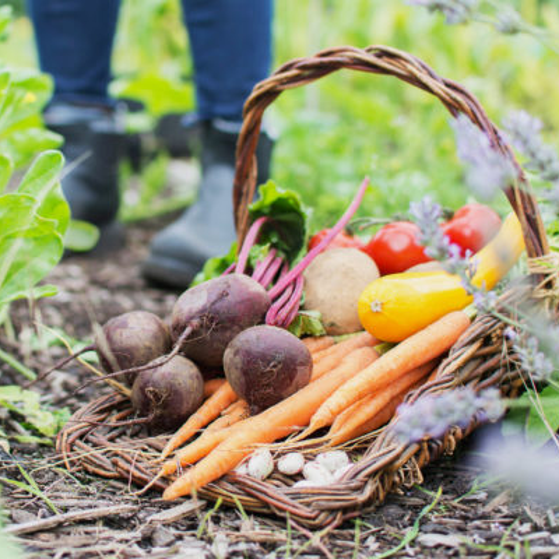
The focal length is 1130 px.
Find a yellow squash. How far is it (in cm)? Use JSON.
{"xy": [435, 288], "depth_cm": 102.6}
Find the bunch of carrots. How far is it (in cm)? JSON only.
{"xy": [310, 408], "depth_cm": 100.6}
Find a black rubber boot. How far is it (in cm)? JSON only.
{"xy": [204, 211], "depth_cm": 155.0}
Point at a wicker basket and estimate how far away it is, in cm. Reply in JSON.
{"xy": [372, 449], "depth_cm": 92.8}
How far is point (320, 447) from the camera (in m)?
0.963
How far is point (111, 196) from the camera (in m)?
1.760
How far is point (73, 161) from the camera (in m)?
1.676
